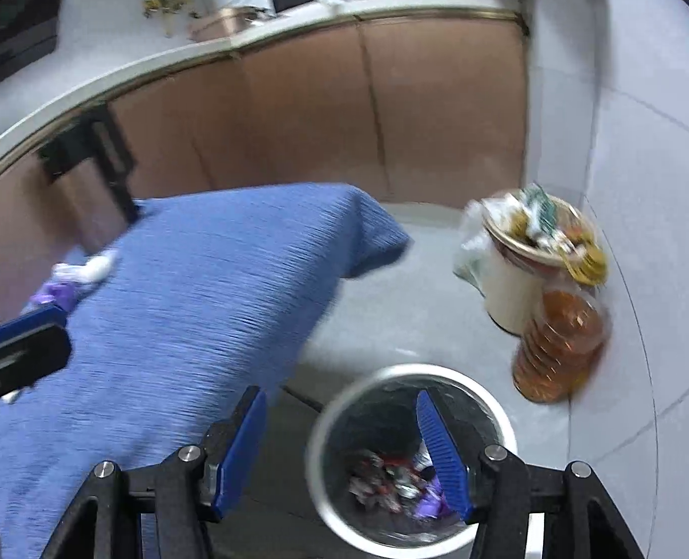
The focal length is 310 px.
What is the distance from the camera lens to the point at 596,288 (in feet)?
1.514

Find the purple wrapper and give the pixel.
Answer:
(53, 291)

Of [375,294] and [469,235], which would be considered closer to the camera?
[469,235]

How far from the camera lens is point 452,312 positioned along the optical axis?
77.9cm

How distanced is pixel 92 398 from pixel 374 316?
698 mm

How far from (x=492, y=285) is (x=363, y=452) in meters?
0.484

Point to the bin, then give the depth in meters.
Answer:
[332,417], 0.362 meters

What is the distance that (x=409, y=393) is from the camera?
0.402m

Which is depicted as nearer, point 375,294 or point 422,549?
point 422,549

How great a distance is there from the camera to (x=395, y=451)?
1.418 feet

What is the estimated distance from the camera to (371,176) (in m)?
1.018

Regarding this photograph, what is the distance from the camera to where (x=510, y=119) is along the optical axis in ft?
2.310

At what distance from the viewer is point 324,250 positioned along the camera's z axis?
0.294 m

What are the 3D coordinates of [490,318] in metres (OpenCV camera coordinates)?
(0.381, 0.095, 0.737)

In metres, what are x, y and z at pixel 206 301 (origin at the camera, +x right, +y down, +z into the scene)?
(-0.117, 0.016, 0.244)

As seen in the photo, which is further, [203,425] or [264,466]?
[264,466]

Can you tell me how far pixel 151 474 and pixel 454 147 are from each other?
980mm

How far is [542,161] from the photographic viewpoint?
0.599 m

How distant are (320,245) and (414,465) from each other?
0.373m
